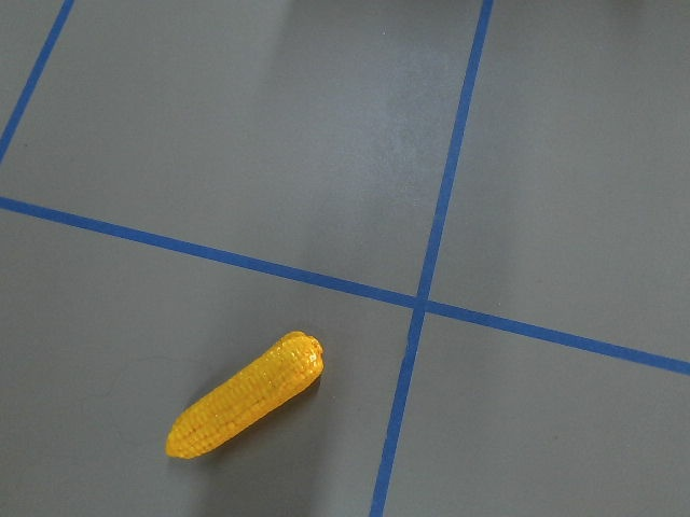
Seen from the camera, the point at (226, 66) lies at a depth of 46.9 cm.
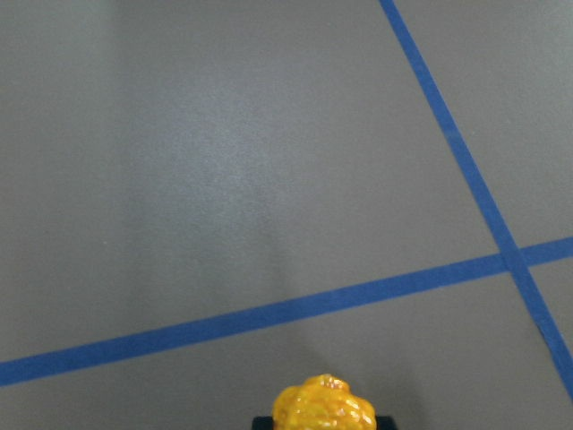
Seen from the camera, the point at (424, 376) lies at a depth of 19.0 cm.
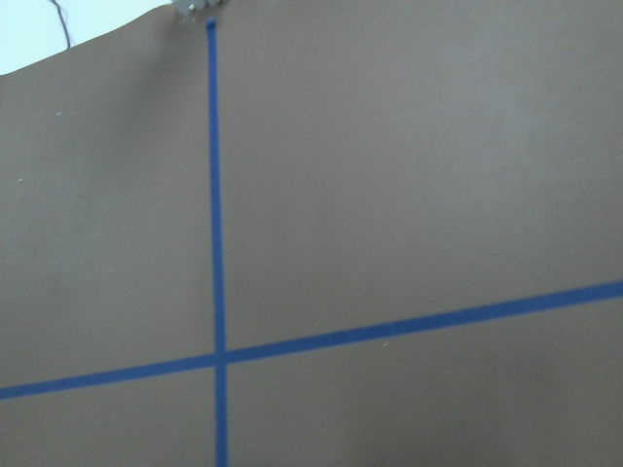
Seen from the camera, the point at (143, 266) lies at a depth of 41.2 cm.
